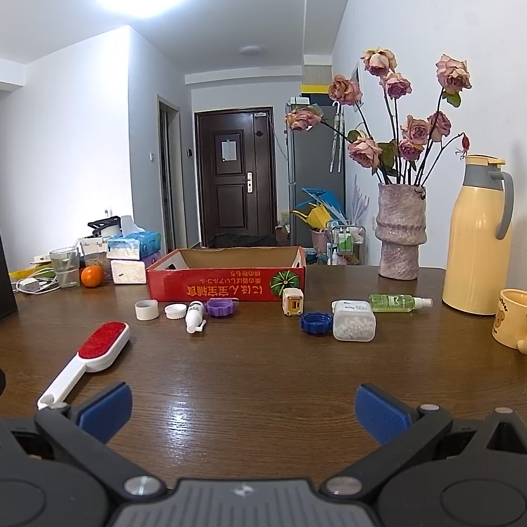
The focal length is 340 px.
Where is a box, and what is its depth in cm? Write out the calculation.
Position in the image: (191, 274)
Endpoints: (147, 276), (304, 273)
Span in pixels = √((304 − 147)² + (276 − 273)²) = 157 px
Real span ≈ 32.2 cm
Distance from the camera = focal length × real span / span in pixels = 340 × 32.2 / 157 = 69.7 cm
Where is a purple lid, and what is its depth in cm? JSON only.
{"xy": [219, 307], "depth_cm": 64.1}
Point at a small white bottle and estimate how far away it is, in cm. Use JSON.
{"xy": [355, 324], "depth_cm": 49.6}
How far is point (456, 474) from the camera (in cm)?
5.2
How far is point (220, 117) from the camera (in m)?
4.539
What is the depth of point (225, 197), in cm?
495.4
